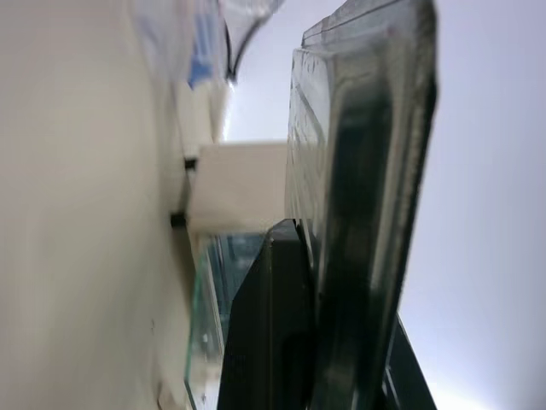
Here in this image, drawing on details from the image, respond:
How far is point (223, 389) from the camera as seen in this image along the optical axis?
5.5cm

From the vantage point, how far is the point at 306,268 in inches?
2.54

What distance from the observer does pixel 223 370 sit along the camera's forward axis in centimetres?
5.7

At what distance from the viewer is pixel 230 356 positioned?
5.8 centimetres

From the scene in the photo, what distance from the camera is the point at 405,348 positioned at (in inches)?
2.53
